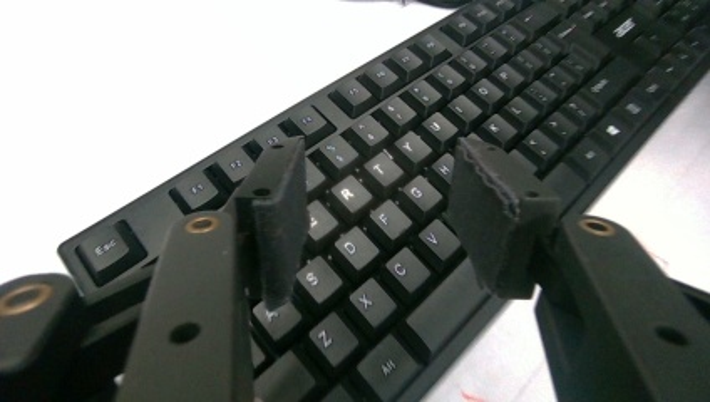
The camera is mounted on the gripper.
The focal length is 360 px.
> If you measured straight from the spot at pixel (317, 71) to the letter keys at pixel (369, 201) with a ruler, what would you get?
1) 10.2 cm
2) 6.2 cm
1)
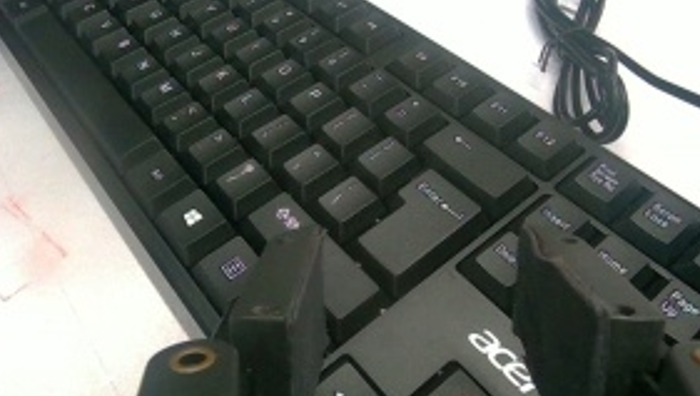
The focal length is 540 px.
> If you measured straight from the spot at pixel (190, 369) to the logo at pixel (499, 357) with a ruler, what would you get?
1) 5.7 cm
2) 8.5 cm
2)
